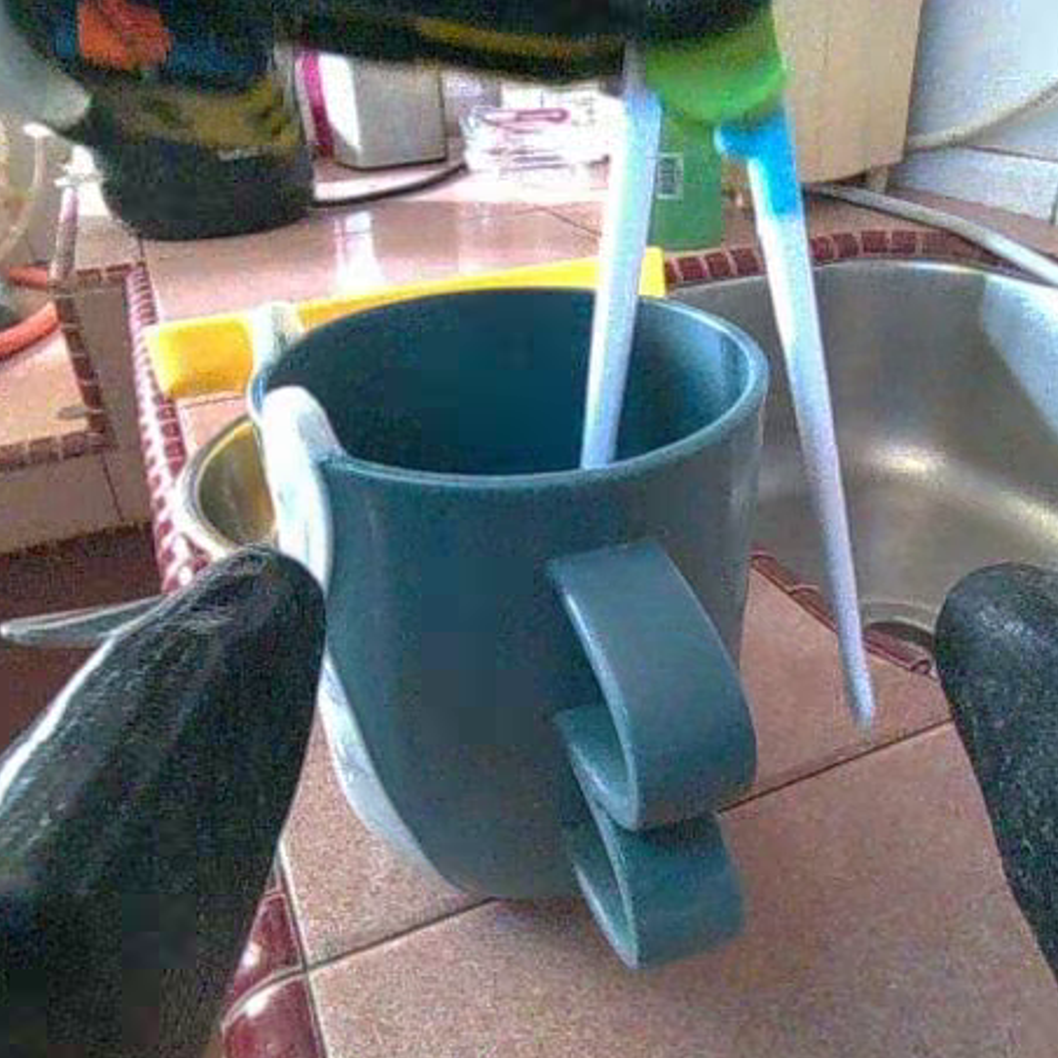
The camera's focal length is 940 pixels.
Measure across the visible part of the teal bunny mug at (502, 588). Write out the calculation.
Actual span ≈ 11.0 cm
Opposite edges: (493, 895), (511, 292)
Apparent span = √((511 - 493)² + (895 - 292)²) = 603 px
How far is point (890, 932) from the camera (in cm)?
16.4
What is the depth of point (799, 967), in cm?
15.9
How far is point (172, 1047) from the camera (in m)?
0.067
